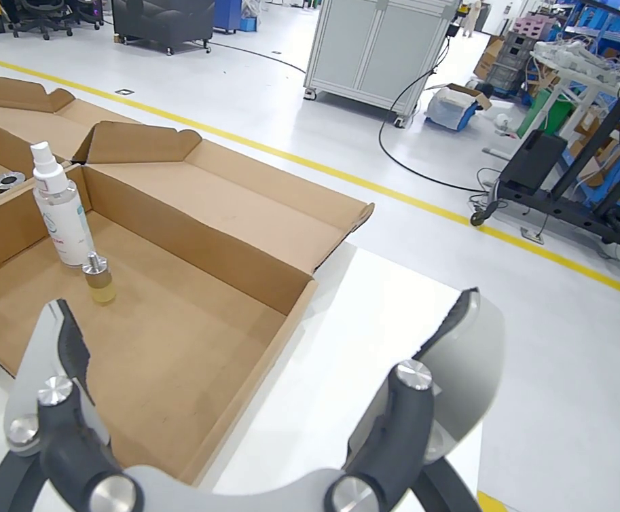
what's the real distance the surface at 533,232 to the spray bottle at pixel 60,212 Answer: 2.35 meters.
How far into the scene is the spray bottle at pixel 60,212, counting from the camera? Answer: 0.28 meters.
How far from the camera would you say the surface at 256,212 is? Answer: 0.44 meters.
